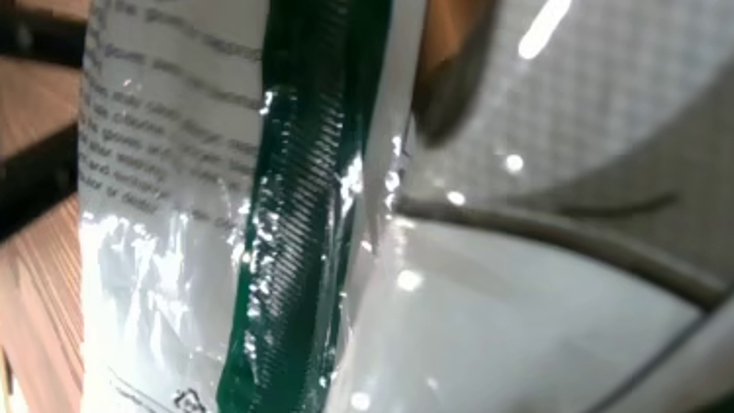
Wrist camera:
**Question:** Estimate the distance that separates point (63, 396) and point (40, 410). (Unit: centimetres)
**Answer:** 11.2cm.

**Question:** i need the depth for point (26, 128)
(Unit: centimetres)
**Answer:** 31.8cm.

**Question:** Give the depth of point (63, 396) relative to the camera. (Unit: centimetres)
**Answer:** 36.8cm.

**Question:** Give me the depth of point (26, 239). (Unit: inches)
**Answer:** 14.9in.

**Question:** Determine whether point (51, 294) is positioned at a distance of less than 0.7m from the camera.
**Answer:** Yes.

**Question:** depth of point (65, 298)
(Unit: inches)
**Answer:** 12.4in.

